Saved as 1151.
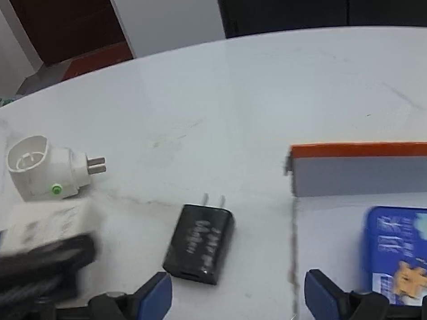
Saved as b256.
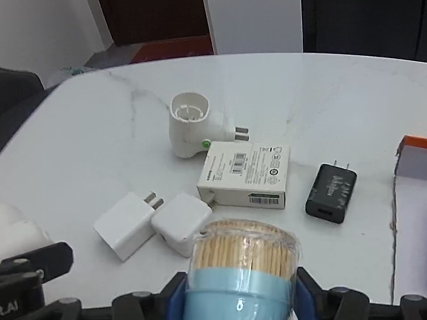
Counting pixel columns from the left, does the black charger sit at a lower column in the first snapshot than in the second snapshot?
yes

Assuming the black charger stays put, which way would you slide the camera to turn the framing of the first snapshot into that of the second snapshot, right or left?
left

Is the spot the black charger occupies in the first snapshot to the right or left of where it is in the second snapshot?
left

